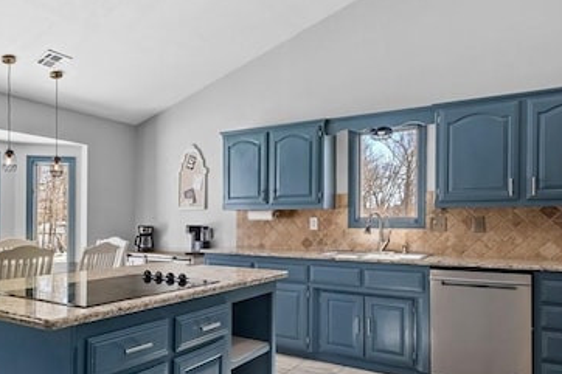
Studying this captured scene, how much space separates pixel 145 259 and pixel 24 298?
12.1 feet

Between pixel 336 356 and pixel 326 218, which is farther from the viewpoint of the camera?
pixel 326 218

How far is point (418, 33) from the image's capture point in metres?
4.41

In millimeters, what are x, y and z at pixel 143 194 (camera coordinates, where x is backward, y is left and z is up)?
(-5928, 1805, -109)

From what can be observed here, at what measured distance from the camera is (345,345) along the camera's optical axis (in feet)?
12.6

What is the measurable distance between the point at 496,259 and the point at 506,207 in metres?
0.43

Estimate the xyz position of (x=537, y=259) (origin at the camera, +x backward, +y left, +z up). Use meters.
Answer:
(-3.71, -1.92, -0.57)

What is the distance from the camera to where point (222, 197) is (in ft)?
17.1

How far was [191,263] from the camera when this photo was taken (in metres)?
4.79

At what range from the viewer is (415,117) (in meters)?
4.25

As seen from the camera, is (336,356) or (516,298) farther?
(336,356)

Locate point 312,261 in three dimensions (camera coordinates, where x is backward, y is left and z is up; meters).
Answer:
(-4.02, -0.26, -0.65)

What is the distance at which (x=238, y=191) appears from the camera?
482cm

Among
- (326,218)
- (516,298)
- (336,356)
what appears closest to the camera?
(516,298)

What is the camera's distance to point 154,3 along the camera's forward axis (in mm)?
3839

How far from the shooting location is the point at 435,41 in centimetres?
433

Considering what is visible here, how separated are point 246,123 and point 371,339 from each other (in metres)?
2.69

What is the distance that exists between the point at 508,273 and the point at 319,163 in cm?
182

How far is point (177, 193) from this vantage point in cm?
564

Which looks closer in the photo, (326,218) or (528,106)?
(528,106)

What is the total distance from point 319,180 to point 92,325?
124 inches

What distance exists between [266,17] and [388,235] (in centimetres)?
232

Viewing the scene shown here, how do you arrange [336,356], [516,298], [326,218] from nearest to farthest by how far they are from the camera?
[516,298] < [336,356] < [326,218]
